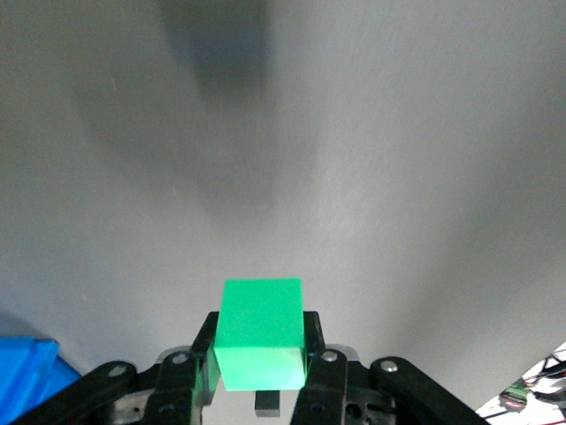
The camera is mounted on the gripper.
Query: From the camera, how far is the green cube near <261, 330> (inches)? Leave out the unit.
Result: 5.3
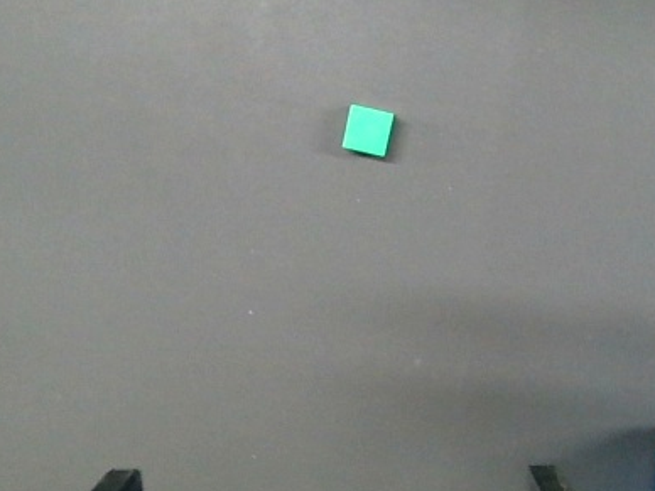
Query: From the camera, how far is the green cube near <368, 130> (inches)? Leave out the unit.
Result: 20.9
